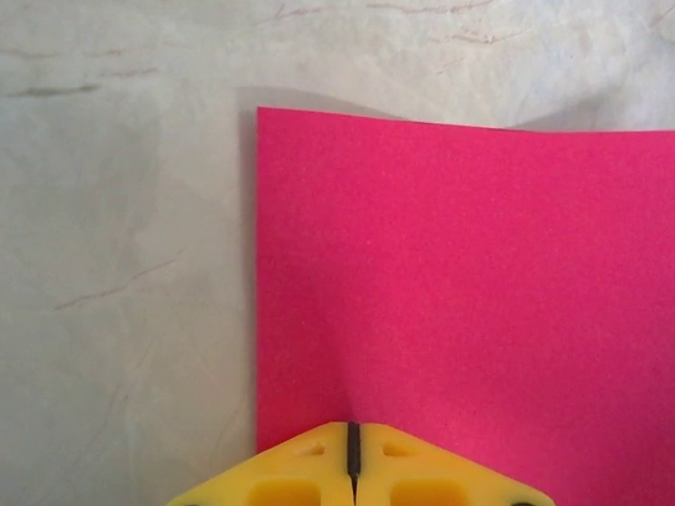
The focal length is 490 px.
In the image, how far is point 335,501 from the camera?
64mm

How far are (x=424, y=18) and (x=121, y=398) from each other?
3.19 inches

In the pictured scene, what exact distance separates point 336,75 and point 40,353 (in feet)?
0.20

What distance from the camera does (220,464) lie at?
0.08 m

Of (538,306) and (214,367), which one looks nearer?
(214,367)

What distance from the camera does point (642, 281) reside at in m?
0.12

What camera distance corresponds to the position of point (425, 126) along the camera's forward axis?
0.294 ft

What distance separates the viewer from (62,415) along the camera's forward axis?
6.9cm

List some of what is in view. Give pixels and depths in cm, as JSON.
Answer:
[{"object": "paper", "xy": [482, 291], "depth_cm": 10.0}]

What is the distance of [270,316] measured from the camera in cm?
8.1

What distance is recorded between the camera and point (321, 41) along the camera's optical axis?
0.259 feet

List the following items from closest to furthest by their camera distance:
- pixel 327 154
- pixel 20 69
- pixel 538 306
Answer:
pixel 20 69 → pixel 327 154 → pixel 538 306

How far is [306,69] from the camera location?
79 mm

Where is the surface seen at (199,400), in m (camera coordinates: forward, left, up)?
(0.078, 0.022, -0.024)

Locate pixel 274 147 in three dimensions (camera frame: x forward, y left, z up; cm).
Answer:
(7.7, 1.0, 1.7)

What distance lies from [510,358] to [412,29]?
7.0cm

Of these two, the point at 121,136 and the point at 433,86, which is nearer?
the point at 121,136

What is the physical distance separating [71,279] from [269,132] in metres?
0.04
